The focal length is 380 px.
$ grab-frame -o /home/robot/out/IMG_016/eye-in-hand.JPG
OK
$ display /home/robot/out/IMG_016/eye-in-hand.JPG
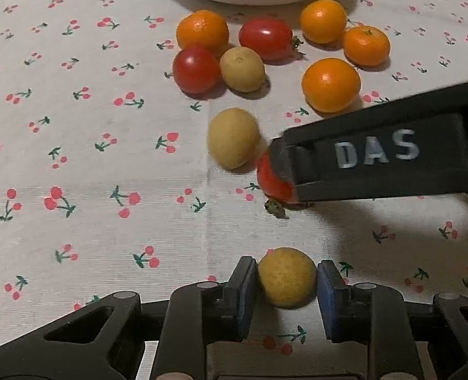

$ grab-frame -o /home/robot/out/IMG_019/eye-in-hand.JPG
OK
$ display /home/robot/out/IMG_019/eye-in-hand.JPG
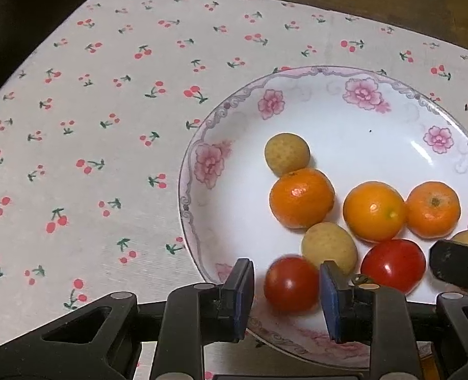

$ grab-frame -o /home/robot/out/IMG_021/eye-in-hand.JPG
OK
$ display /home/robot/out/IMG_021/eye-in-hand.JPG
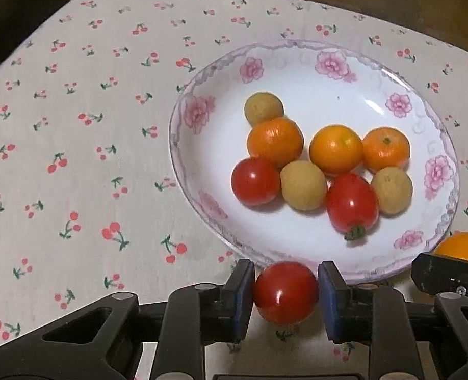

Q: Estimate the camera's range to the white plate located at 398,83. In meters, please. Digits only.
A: 0.258
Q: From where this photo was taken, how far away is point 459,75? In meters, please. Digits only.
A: 0.313
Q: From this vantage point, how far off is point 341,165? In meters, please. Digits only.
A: 0.220
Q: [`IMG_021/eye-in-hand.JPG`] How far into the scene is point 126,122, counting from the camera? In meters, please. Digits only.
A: 0.263
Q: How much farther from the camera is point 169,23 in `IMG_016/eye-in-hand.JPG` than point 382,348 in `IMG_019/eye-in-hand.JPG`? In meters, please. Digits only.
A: 0.197
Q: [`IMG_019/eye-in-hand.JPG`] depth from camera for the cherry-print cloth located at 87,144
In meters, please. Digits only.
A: 0.244
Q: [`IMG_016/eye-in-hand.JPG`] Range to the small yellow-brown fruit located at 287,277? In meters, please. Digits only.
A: 0.143
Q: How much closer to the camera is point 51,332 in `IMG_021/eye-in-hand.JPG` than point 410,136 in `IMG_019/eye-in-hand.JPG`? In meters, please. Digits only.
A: 0.154
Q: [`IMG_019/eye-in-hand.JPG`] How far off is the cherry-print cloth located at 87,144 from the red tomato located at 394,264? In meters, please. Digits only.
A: 0.203
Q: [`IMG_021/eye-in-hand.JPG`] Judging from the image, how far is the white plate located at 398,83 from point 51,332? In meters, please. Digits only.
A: 0.269
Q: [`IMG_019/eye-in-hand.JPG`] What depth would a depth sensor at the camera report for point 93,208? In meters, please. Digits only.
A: 0.221
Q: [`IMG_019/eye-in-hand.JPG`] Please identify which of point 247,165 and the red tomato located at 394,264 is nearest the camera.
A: red tomato located at 394,264
